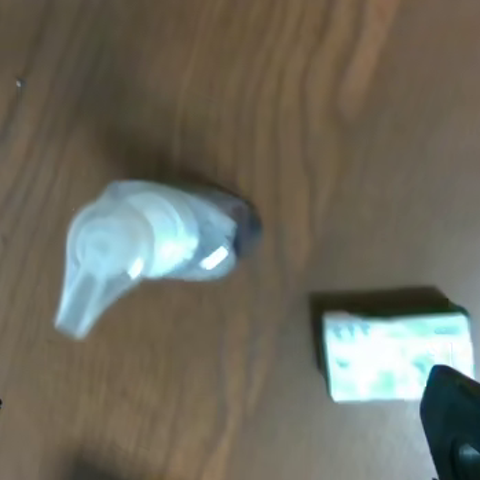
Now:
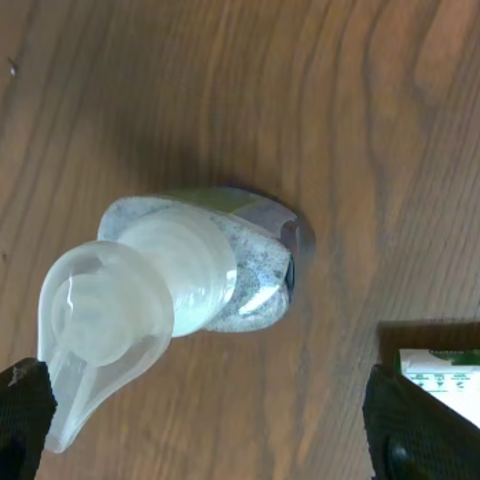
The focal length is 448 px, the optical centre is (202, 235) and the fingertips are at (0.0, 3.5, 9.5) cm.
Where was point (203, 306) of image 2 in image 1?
[175, 254]
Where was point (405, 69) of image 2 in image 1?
[330, 95]
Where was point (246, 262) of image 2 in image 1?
[206, 228]
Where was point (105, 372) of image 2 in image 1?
[112, 282]
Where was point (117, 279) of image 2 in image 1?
[122, 222]
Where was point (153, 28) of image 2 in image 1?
[139, 54]
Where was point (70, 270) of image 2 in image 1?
[91, 216]
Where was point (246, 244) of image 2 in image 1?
[206, 215]
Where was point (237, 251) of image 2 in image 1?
[199, 220]
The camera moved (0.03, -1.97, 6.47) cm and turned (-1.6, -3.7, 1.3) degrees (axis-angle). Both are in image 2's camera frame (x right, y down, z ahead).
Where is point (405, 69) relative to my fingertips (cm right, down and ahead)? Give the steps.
Same point in image 1: (330, 95)
Lens distortion: small
With the camera's turn undone = (330, 95) rotated by (1.6, 3.7, -1.3) degrees = (360, 75)
Disparity in x = 360 - 405 = -45 px
Pixels from centre = 360 - 202 = 158 px
Depth = (focal length * move right - pixels from centre * move ahead) / disparity = (448 * 0.03 - 158 * 6.47) / (-45) = (13.44 - 1022.26) / (-45) = -1008.82 / (-45) = 22.4 cm
Right of the camera = (x - centre x) * depth / focal length = (405 - 202) * 22.4 / 448 = 10.2 cm
Down from the camera = (y - centre y) * depth / focal length = (69 - 235) * 22.4 / 448 = -8.3 cm
From the fingertips = (right, down, depth) - fingertips = (10.2, -8.3, 22.4) - (0.0, 3.5, 9.5) = (10.2, -11.8, 12.9) cm
If I closed now, would that point be between the fingertips? no
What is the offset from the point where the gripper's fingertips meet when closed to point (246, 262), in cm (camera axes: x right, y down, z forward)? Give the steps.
Same point in image 1: (206, 228)
Lens distortion: small
With the camera's turn undone = (206, 228) rotated by (1.6, 3.7, -1.3) degrees = (235, 215)
Disparity in y = 215 - 262 = -47 px
Pixels from centre = 215 - 235 = -20 px
Depth = (focal length * move down - pixels from centre * move ahead) / disparity = (448 * (-1.97) - (-20) * 6.47) / (-47) = (-882.56 - (-129.4)) / (-47) = -753.16 / (-47) = 16.0 cm
Right of the camera = (x - centre x) * depth / focal length = (246 - 202) * 16.0 / 448 = 1.6 cm
Down from the camera = (y - centre y) * depth / focal length = (262 - 235) * 16.0 / 448 = 1.0 cm
From the fingertips = (right, down, depth) - fingertips = (1.6, 1.0, 16.0) - (0.0, 3.5, 9.5) = (1.6, -2.5, 6.5) cm
If I closed now, would that point be between the fingertips? no
